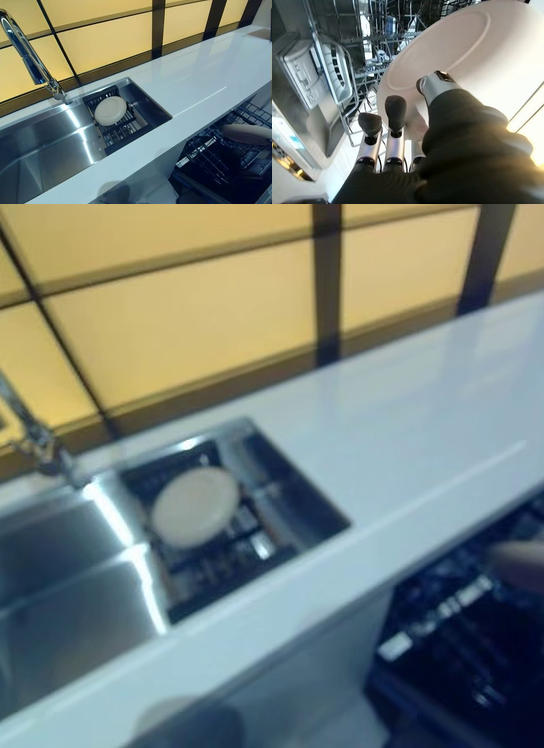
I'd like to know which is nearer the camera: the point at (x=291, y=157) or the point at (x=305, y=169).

The point at (x=291, y=157), by the look of it.

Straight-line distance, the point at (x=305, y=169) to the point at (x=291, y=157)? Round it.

Somewhere around 7 cm.

